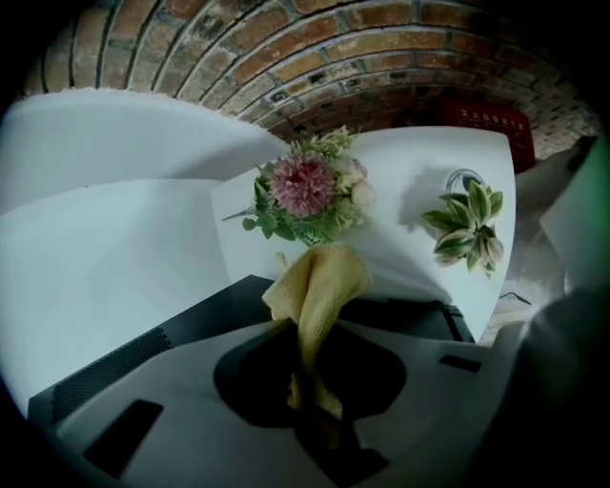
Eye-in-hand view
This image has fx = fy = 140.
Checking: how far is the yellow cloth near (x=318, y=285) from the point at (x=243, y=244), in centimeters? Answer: 26.9
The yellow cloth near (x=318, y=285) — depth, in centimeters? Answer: 9.2
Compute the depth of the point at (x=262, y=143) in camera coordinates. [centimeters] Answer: 43.3
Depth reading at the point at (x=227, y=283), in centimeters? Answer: 37.9
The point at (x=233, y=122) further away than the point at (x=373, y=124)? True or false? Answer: false
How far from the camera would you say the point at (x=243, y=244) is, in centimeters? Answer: 31.4
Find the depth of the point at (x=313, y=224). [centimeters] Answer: 17.4
